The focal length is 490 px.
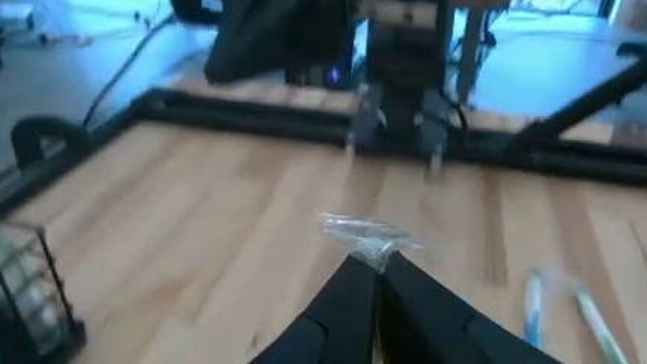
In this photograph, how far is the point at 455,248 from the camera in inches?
18.04

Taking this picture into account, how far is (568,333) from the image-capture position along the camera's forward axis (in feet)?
1.22

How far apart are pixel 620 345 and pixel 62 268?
462 mm

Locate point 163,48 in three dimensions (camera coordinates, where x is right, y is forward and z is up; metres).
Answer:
(-1.162, 3.559, 0.966)

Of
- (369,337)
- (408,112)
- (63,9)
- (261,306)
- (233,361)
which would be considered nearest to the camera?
(369,337)

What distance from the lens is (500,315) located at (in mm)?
387

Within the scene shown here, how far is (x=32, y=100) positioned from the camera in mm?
2840

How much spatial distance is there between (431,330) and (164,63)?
3.53 metres

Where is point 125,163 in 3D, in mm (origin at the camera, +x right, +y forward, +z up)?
(-237, 588, 22)

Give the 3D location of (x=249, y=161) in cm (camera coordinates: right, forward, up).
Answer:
(-9.0, 59.7, 2.5)

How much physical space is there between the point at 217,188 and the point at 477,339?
49.6 centimetres

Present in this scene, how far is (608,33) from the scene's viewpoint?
3.99 m

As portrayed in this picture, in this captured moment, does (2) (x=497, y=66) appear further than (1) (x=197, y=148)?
Yes

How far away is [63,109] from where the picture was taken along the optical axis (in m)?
2.75

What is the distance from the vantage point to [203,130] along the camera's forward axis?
0.67 meters

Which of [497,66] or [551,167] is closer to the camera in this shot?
[551,167]

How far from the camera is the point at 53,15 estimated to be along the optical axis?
411.6cm

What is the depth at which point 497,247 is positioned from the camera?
0.46 meters

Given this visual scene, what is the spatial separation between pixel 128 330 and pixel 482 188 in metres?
0.39

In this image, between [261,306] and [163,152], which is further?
[163,152]

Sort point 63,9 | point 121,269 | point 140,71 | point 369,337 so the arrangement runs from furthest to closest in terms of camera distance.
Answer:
point 63,9
point 140,71
point 121,269
point 369,337

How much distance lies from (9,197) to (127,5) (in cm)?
448.8

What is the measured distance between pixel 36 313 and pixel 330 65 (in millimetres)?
248
